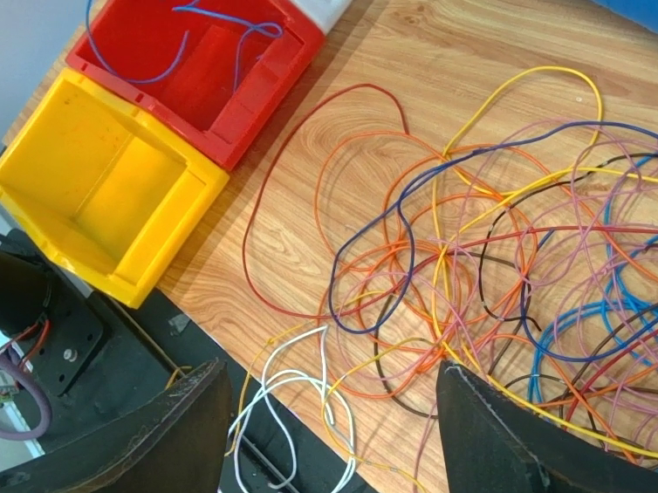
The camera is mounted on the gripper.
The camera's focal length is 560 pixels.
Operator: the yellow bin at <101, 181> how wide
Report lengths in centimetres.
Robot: 12.1
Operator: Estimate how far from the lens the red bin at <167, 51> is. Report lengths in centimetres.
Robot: 49.7
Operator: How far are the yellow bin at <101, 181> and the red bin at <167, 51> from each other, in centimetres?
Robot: 13.1
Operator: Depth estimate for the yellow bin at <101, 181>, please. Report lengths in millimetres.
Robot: 513
